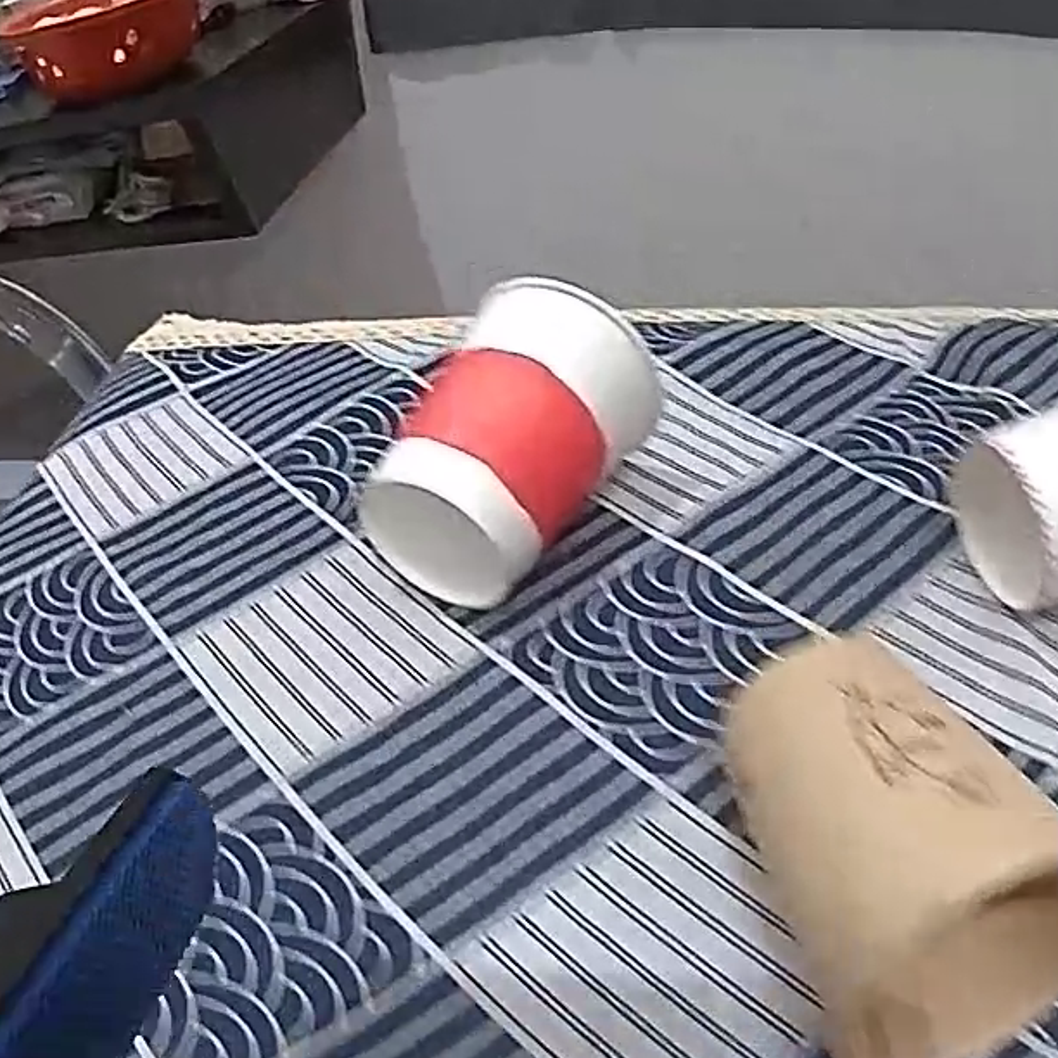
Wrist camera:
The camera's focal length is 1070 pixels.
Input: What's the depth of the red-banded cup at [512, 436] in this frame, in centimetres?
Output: 31
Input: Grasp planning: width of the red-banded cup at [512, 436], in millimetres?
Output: 60
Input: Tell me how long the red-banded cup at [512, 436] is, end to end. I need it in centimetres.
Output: 11
